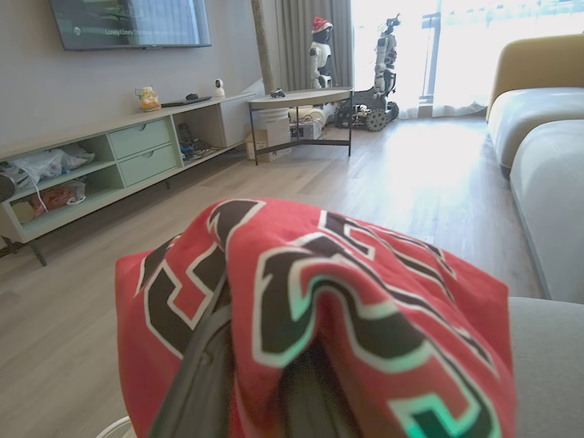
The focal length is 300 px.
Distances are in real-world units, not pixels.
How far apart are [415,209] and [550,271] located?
0.649 metres

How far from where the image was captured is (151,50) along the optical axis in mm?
1939

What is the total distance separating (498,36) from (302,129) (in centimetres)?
200.2

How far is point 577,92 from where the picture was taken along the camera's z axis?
68.85 inches

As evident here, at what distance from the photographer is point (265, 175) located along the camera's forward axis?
81.38 inches

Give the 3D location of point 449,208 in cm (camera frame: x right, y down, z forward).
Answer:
(68.3, -4.4, 141.0)

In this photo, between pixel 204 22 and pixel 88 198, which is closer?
pixel 88 198

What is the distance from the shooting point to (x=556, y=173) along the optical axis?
0.944 metres

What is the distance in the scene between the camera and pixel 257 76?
297.5 centimetres

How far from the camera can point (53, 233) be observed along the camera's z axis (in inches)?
59.30

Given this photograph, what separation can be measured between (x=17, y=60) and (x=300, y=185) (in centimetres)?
160.0

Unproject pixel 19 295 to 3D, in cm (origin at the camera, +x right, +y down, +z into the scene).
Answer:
(-105.1, 29.8, 103.3)

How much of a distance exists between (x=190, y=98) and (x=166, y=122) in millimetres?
486

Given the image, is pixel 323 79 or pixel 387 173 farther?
pixel 323 79

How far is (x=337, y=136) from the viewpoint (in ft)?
9.408

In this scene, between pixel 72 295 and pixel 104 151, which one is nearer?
pixel 72 295

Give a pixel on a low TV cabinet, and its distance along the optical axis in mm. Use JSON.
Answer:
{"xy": [120, 158], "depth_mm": 1509}

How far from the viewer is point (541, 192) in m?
1.005
